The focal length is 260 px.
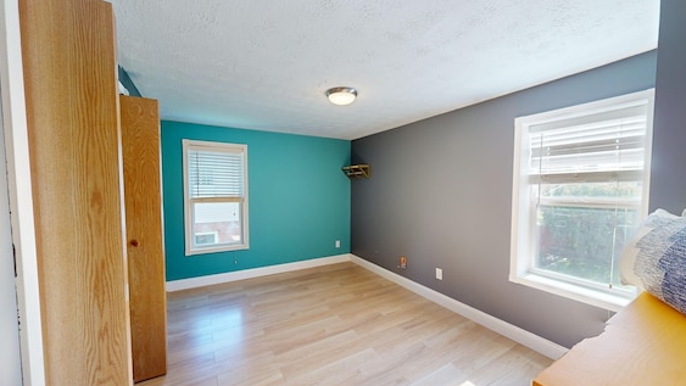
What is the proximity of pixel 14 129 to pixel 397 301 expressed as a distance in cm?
306

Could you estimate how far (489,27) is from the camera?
136 cm

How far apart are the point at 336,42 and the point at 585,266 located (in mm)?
2352

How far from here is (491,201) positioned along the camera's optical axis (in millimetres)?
2390

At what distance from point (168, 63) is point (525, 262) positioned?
3171 millimetres

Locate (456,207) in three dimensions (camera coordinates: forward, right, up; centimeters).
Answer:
(271, 118, -16)

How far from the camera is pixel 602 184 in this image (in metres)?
1.85

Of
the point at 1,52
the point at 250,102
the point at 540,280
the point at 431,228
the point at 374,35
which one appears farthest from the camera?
the point at 431,228

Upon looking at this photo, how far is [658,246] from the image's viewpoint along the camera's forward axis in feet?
1.78

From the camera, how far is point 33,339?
68 centimetres

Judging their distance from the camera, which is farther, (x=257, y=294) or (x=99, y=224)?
(x=257, y=294)

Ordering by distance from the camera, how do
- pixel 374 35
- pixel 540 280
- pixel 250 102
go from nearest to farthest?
pixel 374 35
pixel 540 280
pixel 250 102

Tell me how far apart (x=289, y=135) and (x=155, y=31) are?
8.27 ft

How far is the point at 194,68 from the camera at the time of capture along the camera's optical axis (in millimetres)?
1783

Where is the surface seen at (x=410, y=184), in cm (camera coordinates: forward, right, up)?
(327, 84, 10)

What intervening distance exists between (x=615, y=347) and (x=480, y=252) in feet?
7.51

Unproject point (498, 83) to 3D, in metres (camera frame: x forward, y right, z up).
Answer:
(2.06, 1.21, 0.85)

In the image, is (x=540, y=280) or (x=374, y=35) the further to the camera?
(x=540, y=280)

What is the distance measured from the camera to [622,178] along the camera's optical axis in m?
1.75

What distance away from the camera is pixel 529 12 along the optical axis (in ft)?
4.12

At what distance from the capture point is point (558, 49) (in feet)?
5.15

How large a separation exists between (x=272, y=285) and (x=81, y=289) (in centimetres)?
273

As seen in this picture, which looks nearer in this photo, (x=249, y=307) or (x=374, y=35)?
(x=374, y=35)
